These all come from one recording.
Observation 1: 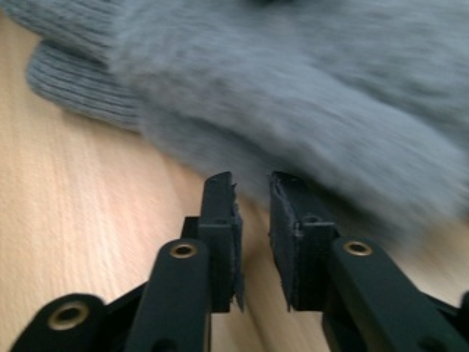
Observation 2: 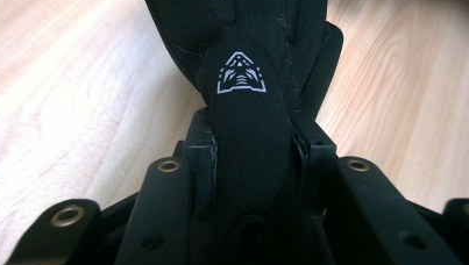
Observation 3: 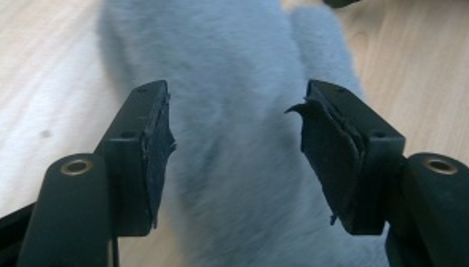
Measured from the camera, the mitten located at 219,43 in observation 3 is 18 cm away.
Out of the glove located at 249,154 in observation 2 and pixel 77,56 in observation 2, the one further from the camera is pixel 77,56 in observation 2.
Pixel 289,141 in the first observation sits 9 cm from the camera.
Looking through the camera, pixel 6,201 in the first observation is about 14 cm away.
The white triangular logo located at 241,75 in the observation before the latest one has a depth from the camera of 9 cm.
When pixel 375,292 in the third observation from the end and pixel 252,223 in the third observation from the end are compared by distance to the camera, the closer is pixel 375,292 in the third observation from the end.
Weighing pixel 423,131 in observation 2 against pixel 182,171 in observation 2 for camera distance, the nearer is pixel 182,171 in observation 2.
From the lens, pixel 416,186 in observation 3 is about 7 cm away.
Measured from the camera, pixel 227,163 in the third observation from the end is 13 cm away.
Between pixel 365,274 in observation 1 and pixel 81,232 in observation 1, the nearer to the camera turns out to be pixel 365,274 in observation 1.
